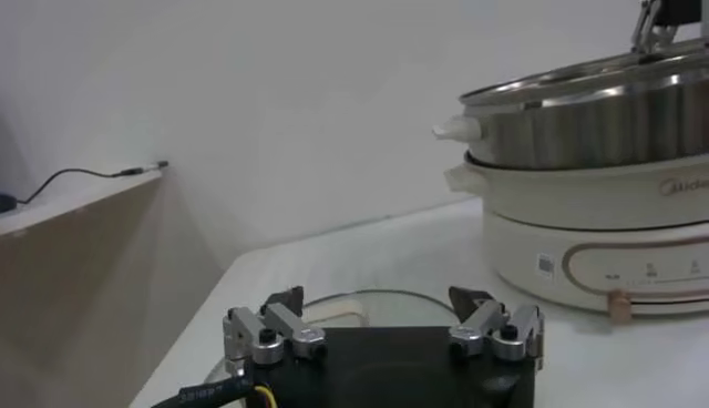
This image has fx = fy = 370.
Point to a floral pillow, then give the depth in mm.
I can't spot any floral pillow.
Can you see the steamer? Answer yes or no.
Yes
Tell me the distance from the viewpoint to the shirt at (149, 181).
I can't find the shirt in this picture.
